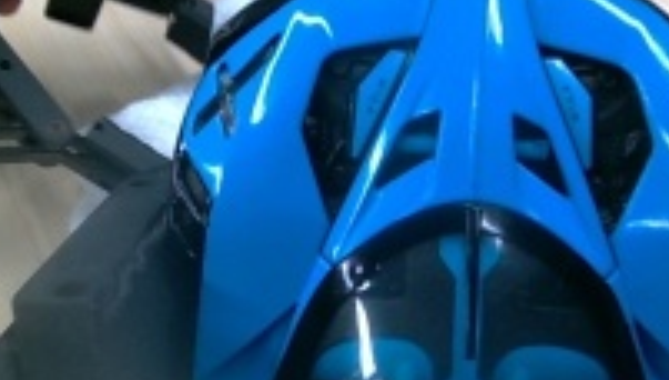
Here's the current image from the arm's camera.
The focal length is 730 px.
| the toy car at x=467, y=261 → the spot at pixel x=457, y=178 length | 0.8 cm |
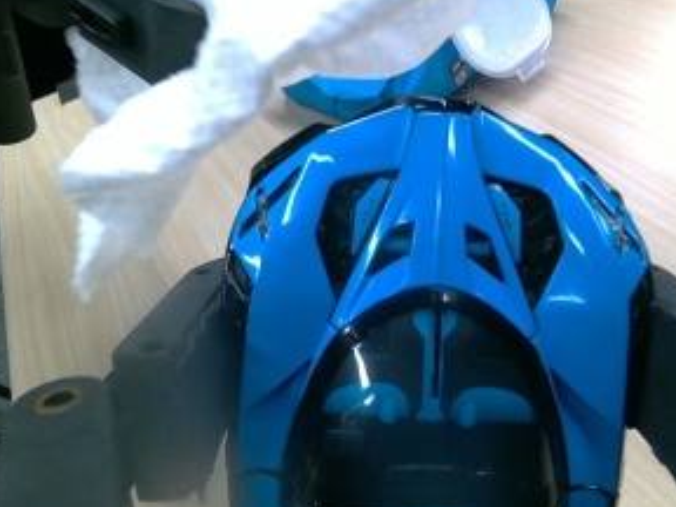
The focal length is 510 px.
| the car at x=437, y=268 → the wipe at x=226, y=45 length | 7.8 cm |
